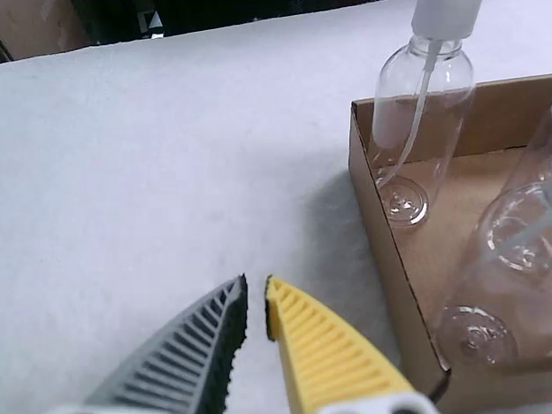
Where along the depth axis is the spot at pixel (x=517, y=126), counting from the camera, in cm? It's about 23.7 cm away.
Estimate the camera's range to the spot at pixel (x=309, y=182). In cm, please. The depth is 25.5 cm.
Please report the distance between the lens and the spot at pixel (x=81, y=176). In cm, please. About 28.6 cm from the camera.
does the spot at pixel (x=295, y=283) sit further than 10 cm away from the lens Yes
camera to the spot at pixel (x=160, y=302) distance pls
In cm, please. Around 21.6 cm.
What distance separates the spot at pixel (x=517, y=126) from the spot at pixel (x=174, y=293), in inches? That's roughly 8.7 in.
